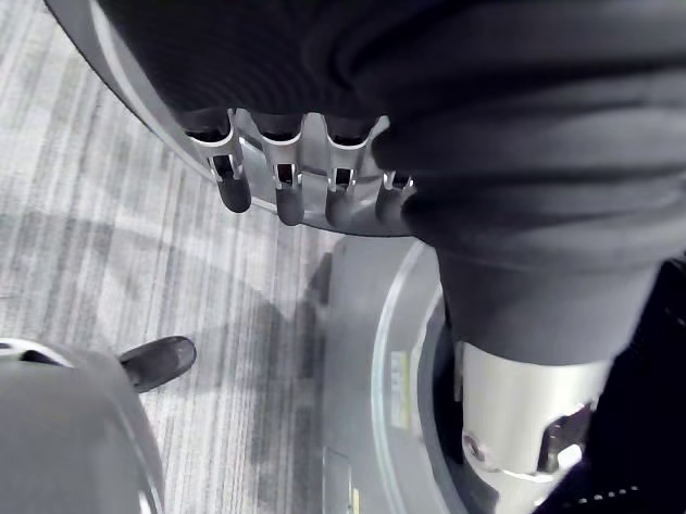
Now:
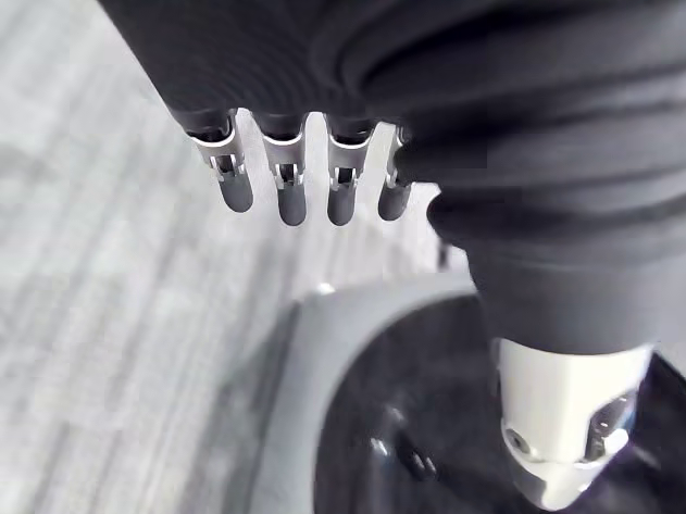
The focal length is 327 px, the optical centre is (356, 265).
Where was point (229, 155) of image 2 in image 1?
on the gripper
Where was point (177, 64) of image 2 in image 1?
on the gripper
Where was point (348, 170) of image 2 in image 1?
on the gripper
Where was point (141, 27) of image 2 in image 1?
on the gripper
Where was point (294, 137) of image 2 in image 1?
on the gripper
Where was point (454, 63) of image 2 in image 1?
on the gripper
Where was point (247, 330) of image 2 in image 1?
[279, 299]
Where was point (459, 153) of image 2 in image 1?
on the gripper
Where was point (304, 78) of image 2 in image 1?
on the gripper
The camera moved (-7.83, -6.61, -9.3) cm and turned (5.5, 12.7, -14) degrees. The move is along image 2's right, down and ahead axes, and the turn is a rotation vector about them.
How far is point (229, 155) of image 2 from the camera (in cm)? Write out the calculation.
Same point in image 1: it moves with the camera, so can't triangulate
Depth by eye ≈ 12.8 cm
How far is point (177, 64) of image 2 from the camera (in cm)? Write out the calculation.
Same point in image 1: it moves with the camera, so can't triangulate
Depth by eye ≈ 7.2 cm
